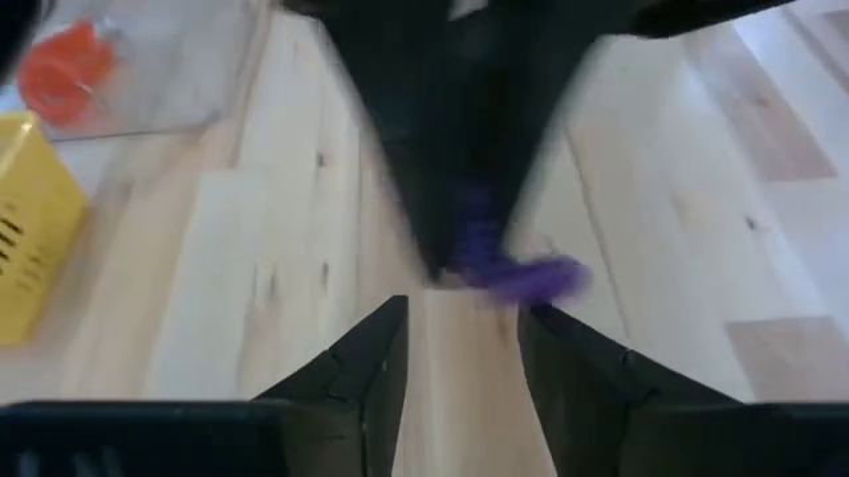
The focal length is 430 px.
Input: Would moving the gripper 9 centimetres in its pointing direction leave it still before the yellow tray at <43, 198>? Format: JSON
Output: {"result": true}
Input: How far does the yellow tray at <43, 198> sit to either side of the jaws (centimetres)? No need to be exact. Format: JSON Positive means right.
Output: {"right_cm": -21}
